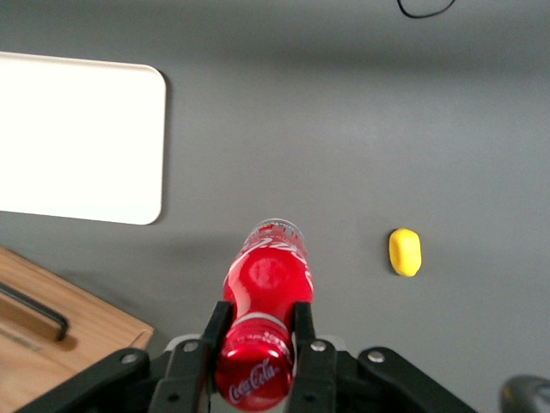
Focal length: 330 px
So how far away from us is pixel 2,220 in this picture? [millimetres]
approximately 586 mm
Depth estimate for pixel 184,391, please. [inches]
approximately 3.3 in
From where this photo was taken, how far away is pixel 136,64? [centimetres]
approximately 54.3 cm
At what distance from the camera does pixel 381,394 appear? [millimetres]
approximately 94 mm
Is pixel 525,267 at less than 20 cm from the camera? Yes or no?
no
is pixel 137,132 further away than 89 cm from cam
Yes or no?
no
